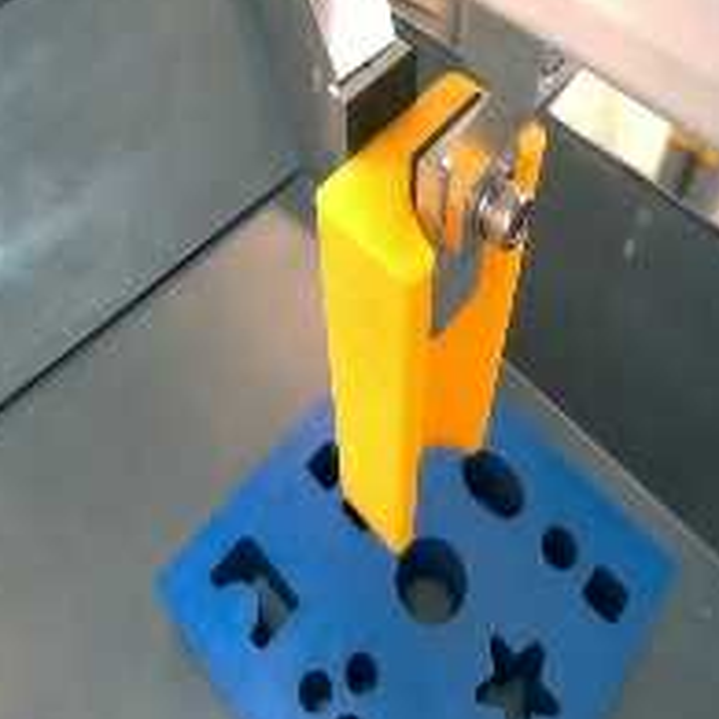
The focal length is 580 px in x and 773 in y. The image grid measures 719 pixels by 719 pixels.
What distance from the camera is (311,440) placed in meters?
0.393

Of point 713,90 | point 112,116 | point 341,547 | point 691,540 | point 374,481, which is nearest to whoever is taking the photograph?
point 713,90

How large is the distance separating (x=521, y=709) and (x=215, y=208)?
0.421 m

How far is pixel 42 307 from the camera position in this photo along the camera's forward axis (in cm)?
48.8

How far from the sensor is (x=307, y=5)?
0.118 metres

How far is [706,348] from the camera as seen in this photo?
1.177ft

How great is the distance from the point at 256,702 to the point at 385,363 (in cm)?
23.5

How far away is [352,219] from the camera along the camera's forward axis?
0.122m

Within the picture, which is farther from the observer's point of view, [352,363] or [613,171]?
[613,171]

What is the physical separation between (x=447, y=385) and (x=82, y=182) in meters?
0.430

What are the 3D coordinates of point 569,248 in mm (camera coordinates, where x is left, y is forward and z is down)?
(-152, 413, -60)

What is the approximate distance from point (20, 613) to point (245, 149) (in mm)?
361

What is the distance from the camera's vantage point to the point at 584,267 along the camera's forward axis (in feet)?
1.339

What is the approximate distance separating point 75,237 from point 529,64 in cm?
48.9

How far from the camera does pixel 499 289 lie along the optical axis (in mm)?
160

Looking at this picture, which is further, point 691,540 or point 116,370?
point 116,370

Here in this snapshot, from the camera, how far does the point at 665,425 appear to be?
0.396 m

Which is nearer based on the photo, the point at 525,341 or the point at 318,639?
the point at 318,639

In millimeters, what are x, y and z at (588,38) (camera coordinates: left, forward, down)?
(-29, 72, -30)

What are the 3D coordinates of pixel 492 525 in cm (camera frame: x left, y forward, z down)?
(-8.4, 35.8, 7.9)

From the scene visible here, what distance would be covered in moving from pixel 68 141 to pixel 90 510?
237mm

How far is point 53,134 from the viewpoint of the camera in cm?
48.9

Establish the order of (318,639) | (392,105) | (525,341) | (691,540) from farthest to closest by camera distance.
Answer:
(525,341)
(691,540)
(318,639)
(392,105)
